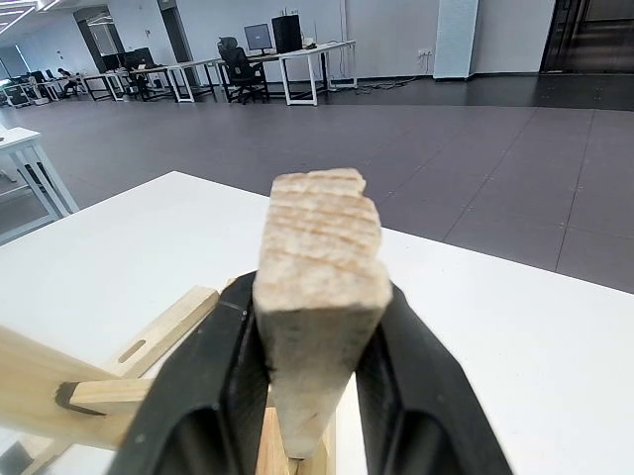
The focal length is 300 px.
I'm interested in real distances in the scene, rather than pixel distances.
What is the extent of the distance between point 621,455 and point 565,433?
1.37 inches

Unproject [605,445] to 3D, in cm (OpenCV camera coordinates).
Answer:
(20.2, 13.4, 20.3)

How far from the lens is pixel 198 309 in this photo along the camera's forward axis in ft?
1.136

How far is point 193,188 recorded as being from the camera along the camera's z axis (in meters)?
0.685

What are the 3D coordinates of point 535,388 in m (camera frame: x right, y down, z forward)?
(0.177, 0.108, 0.242)

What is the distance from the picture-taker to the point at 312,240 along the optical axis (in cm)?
6.8

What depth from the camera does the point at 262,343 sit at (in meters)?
0.068

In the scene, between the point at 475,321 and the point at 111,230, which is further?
the point at 111,230

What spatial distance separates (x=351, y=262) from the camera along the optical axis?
6.3 centimetres

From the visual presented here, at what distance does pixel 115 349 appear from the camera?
13.08 inches

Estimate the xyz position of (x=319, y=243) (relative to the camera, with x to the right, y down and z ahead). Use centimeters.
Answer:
(0.1, -0.2, 6.7)

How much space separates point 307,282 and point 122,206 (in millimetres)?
738

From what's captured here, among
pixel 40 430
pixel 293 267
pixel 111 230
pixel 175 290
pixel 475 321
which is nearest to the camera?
pixel 293 267

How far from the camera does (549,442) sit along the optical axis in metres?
0.211

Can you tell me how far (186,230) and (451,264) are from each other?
43.0 centimetres

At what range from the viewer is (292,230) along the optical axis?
71 mm

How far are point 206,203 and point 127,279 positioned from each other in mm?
229

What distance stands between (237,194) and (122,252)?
236 mm

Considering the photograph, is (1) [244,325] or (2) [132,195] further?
(2) [132,195]

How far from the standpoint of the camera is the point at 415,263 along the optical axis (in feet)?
1.233

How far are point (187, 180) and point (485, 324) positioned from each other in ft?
2.253

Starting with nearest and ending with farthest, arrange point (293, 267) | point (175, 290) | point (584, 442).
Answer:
point (293, 267) < point (584, 442) < point (175, 290)
